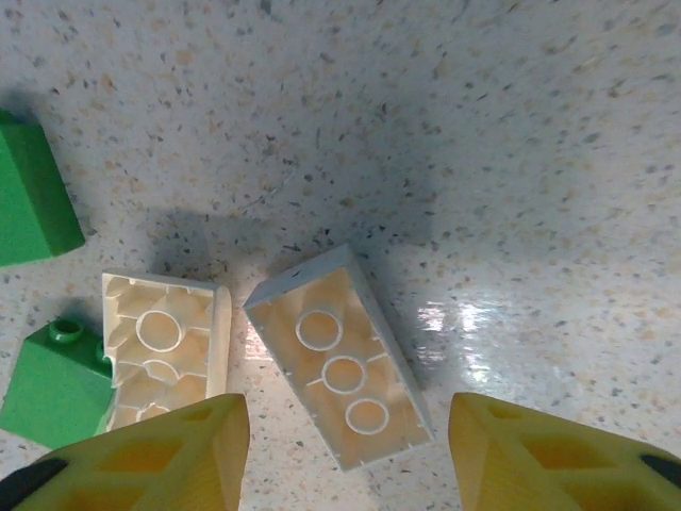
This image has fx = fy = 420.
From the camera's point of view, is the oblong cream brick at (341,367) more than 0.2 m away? No.
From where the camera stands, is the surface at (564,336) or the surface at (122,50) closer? surface at (122,50)
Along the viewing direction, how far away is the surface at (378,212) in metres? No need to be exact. 0.13
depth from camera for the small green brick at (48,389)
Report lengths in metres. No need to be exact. 0.13
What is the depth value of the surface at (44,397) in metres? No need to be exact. 0.13
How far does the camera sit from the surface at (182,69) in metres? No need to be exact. 0.12
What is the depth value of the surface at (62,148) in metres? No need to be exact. 0.13
